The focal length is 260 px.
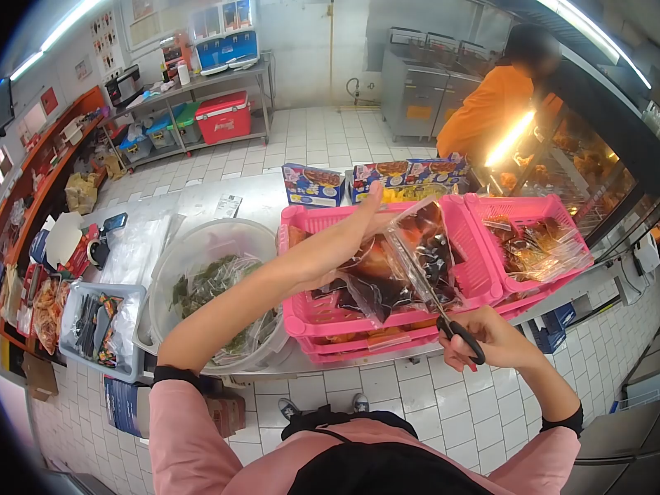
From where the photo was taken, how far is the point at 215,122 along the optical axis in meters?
1.983

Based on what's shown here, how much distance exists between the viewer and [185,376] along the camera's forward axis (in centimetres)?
23.8

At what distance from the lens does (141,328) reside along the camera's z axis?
522mm

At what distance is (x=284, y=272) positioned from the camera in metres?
0.218

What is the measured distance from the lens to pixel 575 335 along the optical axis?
120.2 cm

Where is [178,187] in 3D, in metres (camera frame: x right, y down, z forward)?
(-1.496, -0.573, 2.120)

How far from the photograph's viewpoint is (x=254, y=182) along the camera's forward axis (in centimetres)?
91.4

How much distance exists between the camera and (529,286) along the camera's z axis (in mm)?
287

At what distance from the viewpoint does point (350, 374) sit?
1.275 meters

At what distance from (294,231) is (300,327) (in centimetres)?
13.7

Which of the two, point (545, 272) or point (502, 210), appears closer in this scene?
point (545, 272)

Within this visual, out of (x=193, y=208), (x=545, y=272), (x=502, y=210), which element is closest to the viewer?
(x=545, y=272)

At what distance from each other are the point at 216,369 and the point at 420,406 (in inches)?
48.44

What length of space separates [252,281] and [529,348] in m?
0.285

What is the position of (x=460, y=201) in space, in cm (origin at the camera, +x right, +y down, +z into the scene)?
(21.3, -7.5, 37.4)

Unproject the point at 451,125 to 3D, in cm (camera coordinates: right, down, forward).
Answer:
(55.8, -57.2, 99.0)

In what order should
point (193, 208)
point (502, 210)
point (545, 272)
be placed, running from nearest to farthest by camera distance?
1. point (545, 272)
2. point (502, 210)
3. point (193, 208)

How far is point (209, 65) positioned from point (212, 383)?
2.441 m

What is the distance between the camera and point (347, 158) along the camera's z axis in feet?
7.303

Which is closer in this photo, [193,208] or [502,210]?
[502,210]

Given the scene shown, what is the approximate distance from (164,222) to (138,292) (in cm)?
30.3

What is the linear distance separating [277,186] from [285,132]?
1967mm
